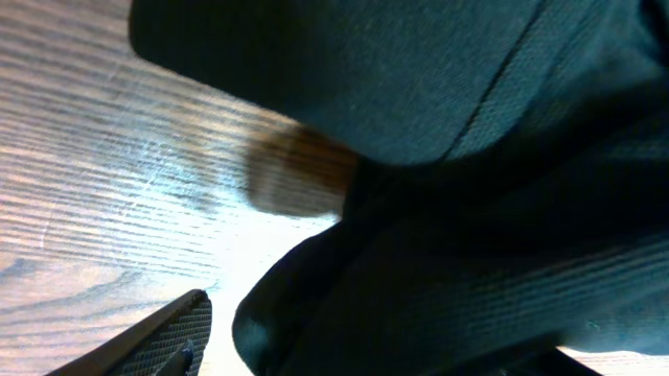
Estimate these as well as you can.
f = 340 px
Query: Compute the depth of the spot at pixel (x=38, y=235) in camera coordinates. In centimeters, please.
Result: I'd estimate 10.5 cm.
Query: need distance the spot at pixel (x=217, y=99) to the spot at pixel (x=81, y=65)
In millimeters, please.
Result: 32 mm
